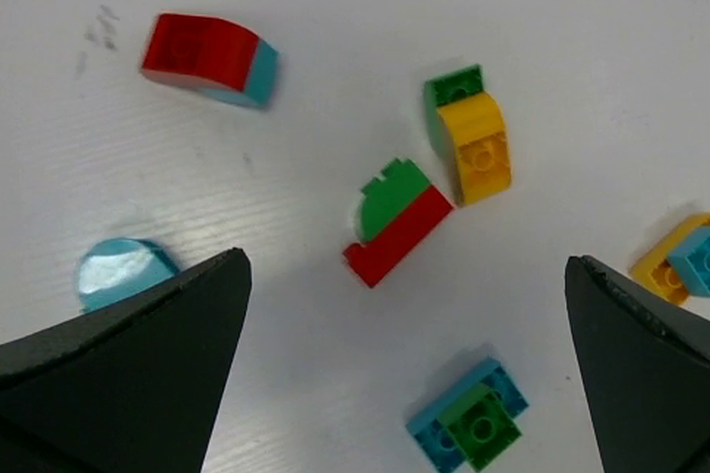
> is a 2 cm opening between the fingers wide enough for the green brick seen at 477,422? Return a boolean.
false
> For moving the yellow lego seen at 475,125 to the green brick seen at 477,422, state the direction in the image: up or down.
down
> At a 6 cm opening, is the yellow lego seen at 475,125 too wide for the gripper fingers? Return a boolean.
false
> answer left or right: which way must the yellow lego seen at 475,125 move to be horizontally centred in the image?
left
